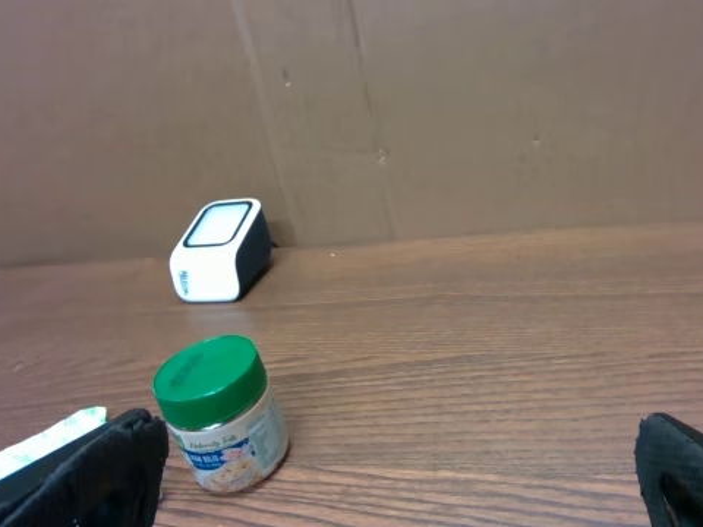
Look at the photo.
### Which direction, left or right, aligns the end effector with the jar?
left

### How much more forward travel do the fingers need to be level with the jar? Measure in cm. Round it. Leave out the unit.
15

